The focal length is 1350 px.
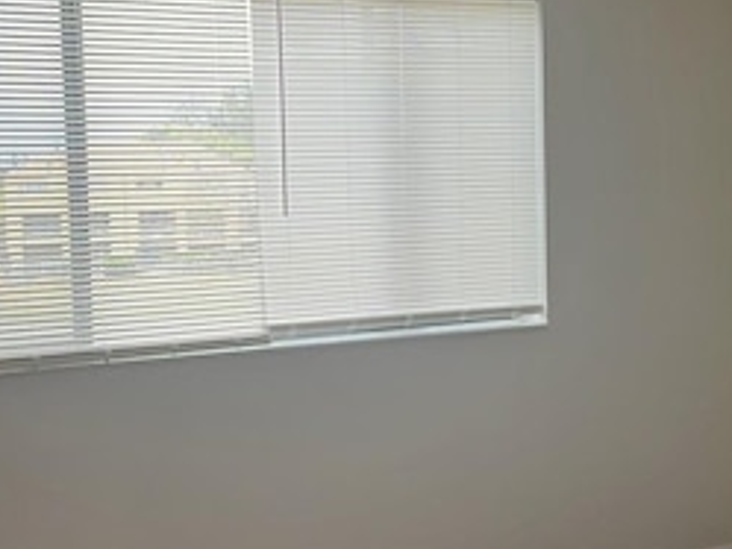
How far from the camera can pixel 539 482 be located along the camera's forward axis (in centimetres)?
442

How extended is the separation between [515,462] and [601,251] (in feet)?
2.50

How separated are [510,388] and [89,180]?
1.54 metres

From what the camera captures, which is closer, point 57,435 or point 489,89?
point 57,435

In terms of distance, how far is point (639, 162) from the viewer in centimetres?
456

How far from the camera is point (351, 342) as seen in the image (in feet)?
13.3

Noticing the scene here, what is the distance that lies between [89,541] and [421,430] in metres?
1.09

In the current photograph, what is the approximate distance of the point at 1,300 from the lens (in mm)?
3534

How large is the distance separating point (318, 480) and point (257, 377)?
1.24ft

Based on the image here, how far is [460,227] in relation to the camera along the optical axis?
14.0 feet

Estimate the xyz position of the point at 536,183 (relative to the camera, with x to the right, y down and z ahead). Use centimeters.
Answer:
(56, -30, 438)

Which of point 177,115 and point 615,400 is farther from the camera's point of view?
point 615,400

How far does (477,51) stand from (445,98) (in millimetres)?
193

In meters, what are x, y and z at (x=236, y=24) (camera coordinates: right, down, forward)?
(-0.37, -0.71, 3.83)

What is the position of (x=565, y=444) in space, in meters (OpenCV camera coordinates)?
(0.66, 0.57, 4.47)

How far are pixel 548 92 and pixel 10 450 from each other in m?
2.02

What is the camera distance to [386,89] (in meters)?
4.10

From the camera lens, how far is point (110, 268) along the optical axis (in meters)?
3.68

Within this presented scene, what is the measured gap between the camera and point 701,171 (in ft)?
15.4

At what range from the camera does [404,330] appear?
13.7ft
